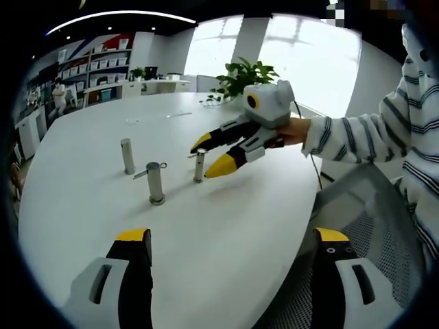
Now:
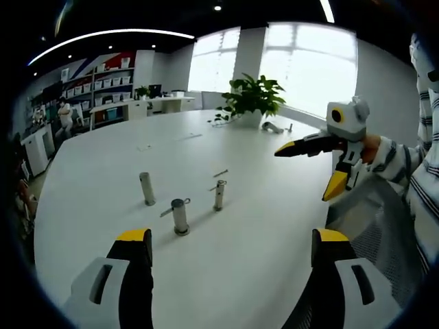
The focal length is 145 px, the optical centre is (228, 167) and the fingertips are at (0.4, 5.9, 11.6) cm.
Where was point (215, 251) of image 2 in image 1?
[190, 223]
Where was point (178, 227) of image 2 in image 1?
[153, 195]
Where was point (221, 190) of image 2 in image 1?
[202, 159]
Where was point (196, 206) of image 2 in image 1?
[175, 177]
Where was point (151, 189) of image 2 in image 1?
[131, 157]
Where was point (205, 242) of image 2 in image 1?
[180, 213]
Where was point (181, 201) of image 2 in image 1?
[157, 164]
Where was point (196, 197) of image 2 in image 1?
[177, 168]
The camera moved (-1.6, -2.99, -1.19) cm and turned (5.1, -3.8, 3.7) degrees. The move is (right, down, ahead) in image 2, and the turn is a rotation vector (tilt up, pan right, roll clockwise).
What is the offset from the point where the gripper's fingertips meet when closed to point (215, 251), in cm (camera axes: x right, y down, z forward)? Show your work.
In image 1: (190, 223)
Lens distortion: too large to triangulate
Depth by eye ~ 19.6 cm
Right of the camera ~ -2.0 cm
Down from the camera ~ 12.9 cm
Offset = (right, down, depth) - fingertips = (-2.0, 12.9, 19.6) - (0.4, 5.9, 11.6) = (-2.4, 7.0, 8.0) cm
If I closed now, would that point be between the fingertips? no
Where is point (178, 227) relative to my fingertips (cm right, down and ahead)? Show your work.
In image 1: (153, 195)
Lens distortion: too large to triangulate
Depth by eye ~ 20.2 cm
Right of the camera ~ -7.8 cm
Down from the camera ~ 9.3 cm
Offset = (right, down, depth) - fingertips = (-7.8, 9.3, 20.2) - (0.4, 5.9, 11.6) = (-8.2, 3.4, 8.6) cm
If I closed now, would that point be between the fingertips? no
